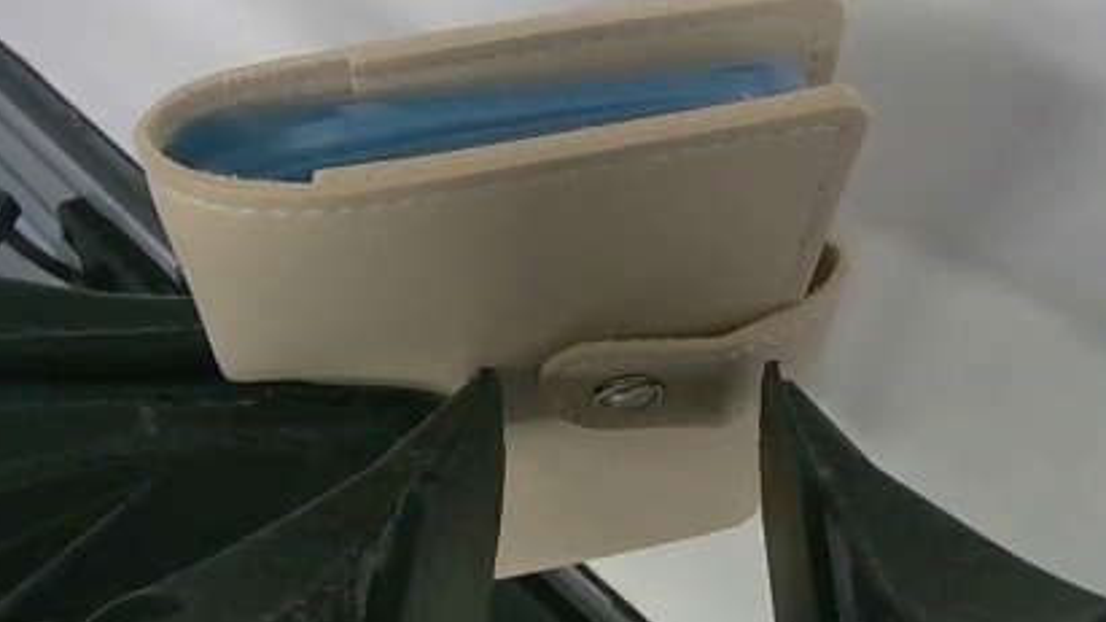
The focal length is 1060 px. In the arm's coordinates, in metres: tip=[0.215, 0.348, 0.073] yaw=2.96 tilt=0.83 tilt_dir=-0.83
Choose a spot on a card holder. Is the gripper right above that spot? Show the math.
Card holder: at (628, 257)
Where the gripper would land: (631, 401)
Offset right in the picture ≈ 0.012 m
Offset up in the picture ≈ 0.030 m
Picture right, in the arm's axes = (cos(yaw), sin(yaw)) = (cos(2.96), sin(2.96)) = (-0.984, 0.181)
Picture up, in the arm's axes = (-sin(yaw), cos(yaw)) = (-0.181, -0.984)
Move = offset right × picture right + offset up × picture up = 0.012 × (-0.984, 0.181) + 0.030 × (-0.181, -0.984) = (-0.017, -0.027) m
Target = tip + move = (0.215, 0.348) + (-0.017, -0.027) = (0.198, 0.321) m
Length of the move = √((-0.017)² + (-0.027)²) = 0.032 m
Lined up (within 0.02 m)? 0.032 ≥ 0.02, so no
